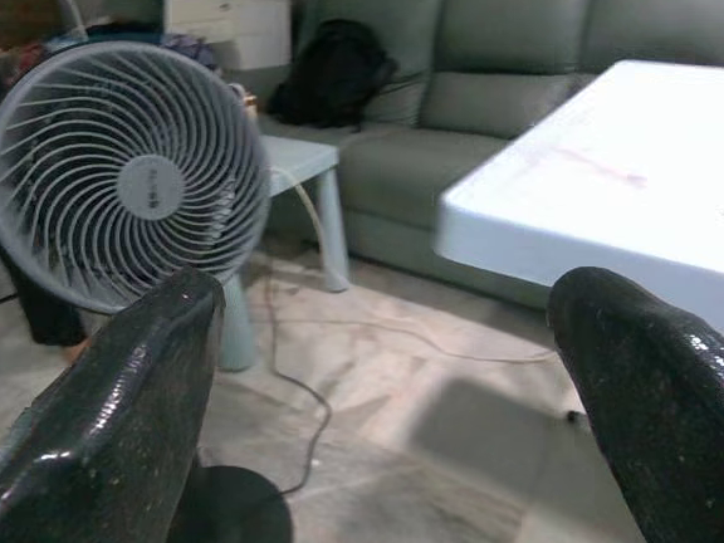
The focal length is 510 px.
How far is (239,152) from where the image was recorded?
510 millimetres

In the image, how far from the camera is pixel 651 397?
7.2cm

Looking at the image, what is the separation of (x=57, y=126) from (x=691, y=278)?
48.0 cm

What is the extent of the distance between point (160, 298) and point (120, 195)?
0.439 m

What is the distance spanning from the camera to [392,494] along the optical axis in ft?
3.145

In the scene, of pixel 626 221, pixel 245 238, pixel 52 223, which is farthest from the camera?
pixel 245 238

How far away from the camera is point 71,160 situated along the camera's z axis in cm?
44.0

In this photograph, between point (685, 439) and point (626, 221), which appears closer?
point (685, 439)

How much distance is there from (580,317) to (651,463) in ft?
0.086

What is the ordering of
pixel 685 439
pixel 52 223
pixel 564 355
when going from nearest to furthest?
pixel 685 439, pixel 564 355, pixel 52 223

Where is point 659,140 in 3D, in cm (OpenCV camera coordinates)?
(27.8, -12.3, 48.0)

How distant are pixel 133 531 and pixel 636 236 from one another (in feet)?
0.989

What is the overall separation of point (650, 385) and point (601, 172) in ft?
1.215

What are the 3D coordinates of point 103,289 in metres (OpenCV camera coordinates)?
(-0.240, 0.017, 0.471)

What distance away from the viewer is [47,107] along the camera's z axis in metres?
0.422

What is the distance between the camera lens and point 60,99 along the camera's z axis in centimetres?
42.7

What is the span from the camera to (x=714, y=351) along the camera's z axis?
0.067 m

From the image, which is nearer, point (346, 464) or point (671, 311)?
point (671, 311)

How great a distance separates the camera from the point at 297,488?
3.181 feet

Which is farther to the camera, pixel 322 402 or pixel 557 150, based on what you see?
pixel 322 402

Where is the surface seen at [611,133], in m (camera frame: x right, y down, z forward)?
(0.245, -0.136, 0.503)

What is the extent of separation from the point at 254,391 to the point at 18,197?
0.844 metres

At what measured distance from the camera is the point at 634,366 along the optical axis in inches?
2.99
